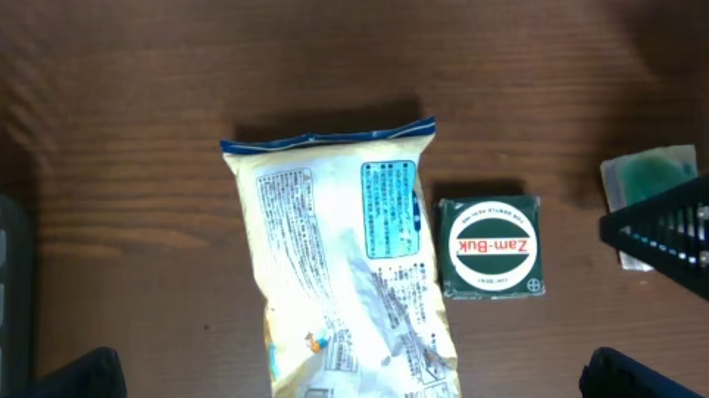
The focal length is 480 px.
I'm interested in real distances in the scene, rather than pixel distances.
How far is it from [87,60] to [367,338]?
27.3 centimetres

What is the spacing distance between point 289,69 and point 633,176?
0.778 feet

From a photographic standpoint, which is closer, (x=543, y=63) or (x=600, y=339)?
(x=600, y=339)

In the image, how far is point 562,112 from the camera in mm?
334

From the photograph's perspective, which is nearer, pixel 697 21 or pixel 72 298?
pixel 72 298

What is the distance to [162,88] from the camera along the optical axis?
0.334 m

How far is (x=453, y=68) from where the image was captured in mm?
338

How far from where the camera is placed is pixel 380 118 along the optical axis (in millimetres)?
333

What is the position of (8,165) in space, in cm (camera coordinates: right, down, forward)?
(-24.0, -2.3, 32.6)

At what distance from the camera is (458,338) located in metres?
0.314

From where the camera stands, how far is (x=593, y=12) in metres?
0.344

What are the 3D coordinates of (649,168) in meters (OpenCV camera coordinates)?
(0.185, -0.019, 0.300)

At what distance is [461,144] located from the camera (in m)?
0.331

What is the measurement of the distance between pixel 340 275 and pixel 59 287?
195mm

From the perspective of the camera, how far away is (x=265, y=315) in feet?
0.958

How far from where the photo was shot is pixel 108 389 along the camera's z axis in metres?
0.089

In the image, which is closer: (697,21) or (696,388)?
(696,388)

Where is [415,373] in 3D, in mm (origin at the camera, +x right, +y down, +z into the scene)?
(34, 99, 269)

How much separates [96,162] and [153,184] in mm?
44

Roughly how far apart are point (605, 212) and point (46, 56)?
0.406m

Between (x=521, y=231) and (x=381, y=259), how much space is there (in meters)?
0.089
